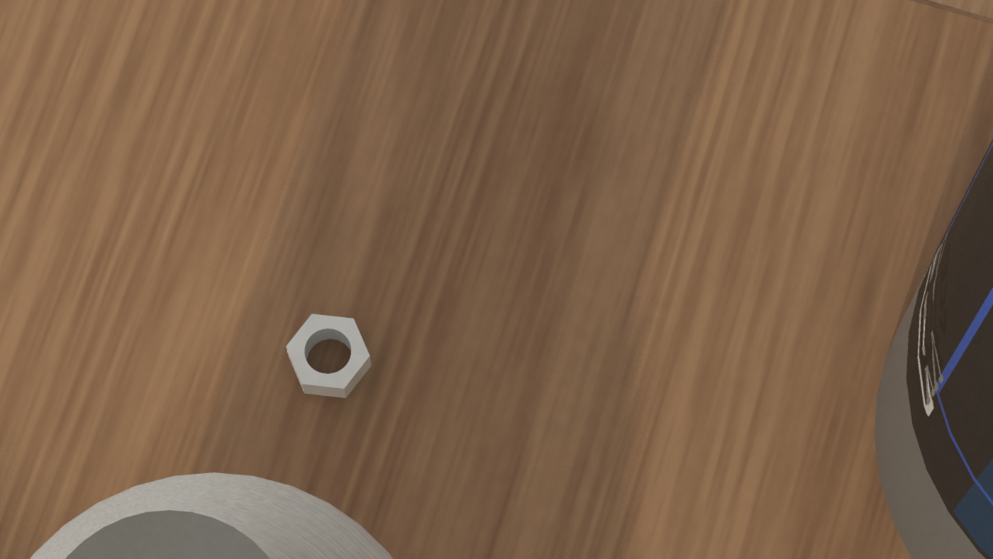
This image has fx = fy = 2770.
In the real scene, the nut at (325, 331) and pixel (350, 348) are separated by 0.6 cm, point to point.
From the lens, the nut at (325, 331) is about 48.8 cm away.
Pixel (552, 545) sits 48.2 cm from the camera.
